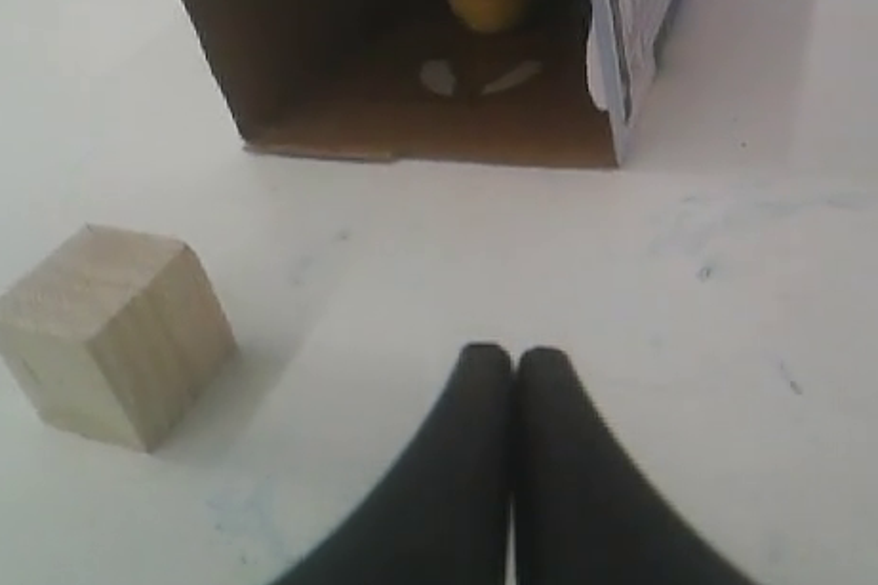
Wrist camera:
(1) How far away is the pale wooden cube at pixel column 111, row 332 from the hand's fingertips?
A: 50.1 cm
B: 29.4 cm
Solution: B
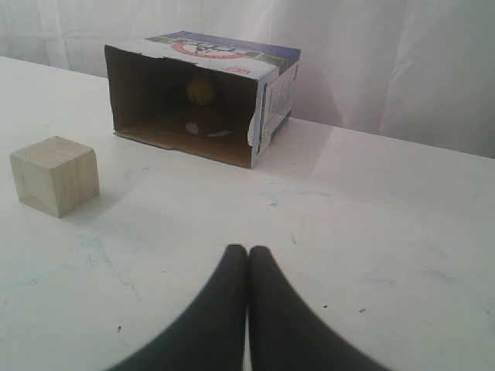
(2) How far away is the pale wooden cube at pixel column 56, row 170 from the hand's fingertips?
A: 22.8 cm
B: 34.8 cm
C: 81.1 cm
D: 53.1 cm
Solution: B
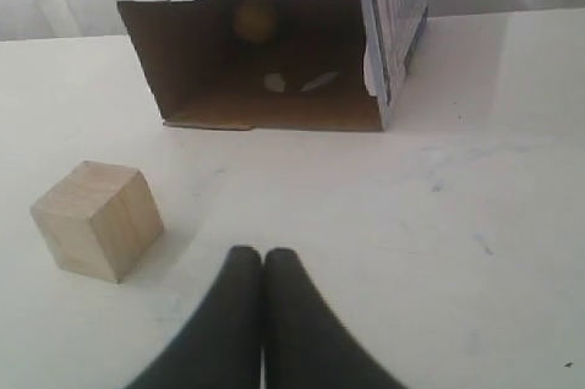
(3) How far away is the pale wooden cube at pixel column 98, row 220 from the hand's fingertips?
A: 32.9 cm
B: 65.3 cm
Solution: A
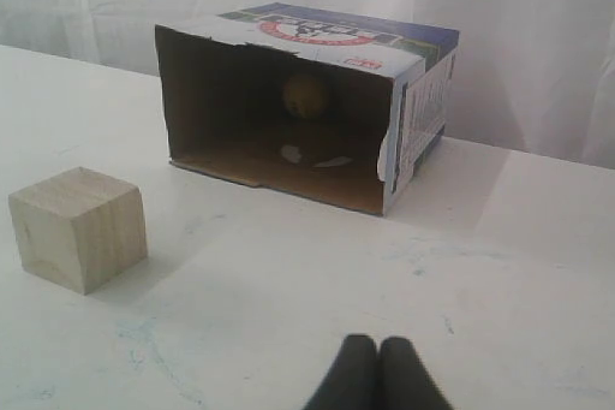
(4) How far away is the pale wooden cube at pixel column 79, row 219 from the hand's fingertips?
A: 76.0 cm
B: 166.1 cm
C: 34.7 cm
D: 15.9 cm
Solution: C
